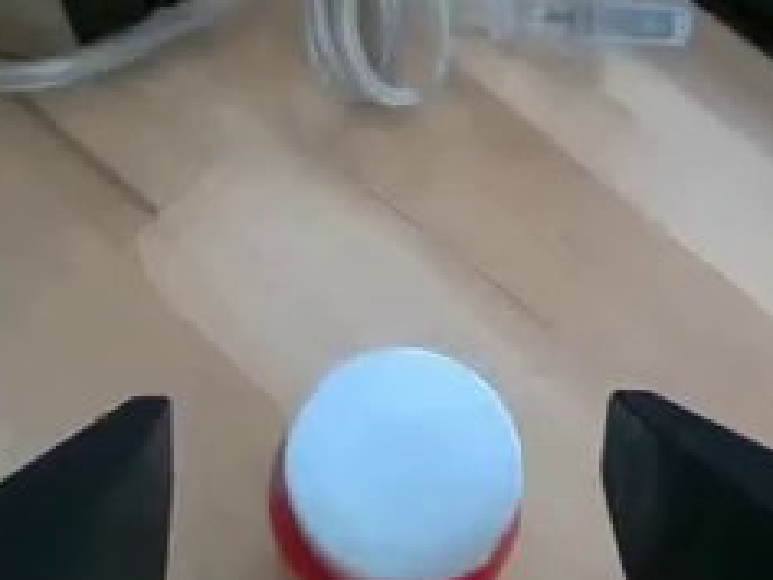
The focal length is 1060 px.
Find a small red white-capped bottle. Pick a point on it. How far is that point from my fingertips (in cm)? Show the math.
Where the fingertips would meet: at (413, 448), depth ≈ 10.9 cm
Small red white-capped bottle: at (394, 506), depth ≈ 11.7 cm
Forward = object depth − fingertip depth = 11.7 − 10.9 = 0.8 cm
Right of the fingertips ≈ -0.1 cm
Down from the fingertips ≈ 0.8 cm
Distance = √(forward² + right² + down²) = √(0.8² + (-0.1)² + 0.8²) = 1.1 cm
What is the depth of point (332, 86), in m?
0.249
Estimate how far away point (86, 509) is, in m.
0.076
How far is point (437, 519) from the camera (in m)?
0.116
